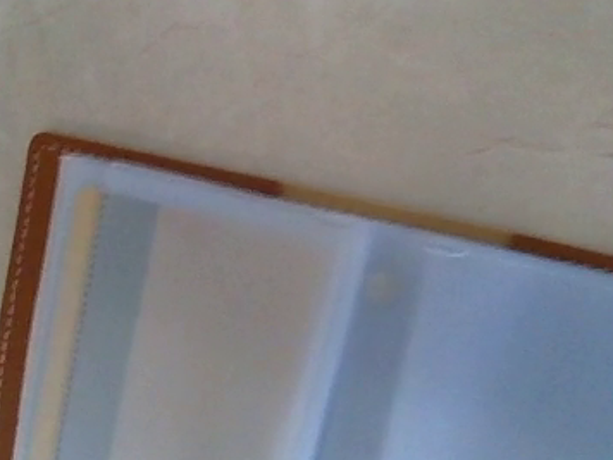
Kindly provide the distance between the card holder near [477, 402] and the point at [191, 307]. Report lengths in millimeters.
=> Estimated: 60 millimeters.
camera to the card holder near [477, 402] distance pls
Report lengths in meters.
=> I'd say 0.125 meters.
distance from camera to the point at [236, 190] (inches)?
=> Somewhere near 5.5 inches.
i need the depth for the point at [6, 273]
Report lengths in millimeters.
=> 153 millimeters, roughly.
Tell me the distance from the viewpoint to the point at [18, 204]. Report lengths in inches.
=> Looks like 6.0 inches.
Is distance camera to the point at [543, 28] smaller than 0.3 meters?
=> yes
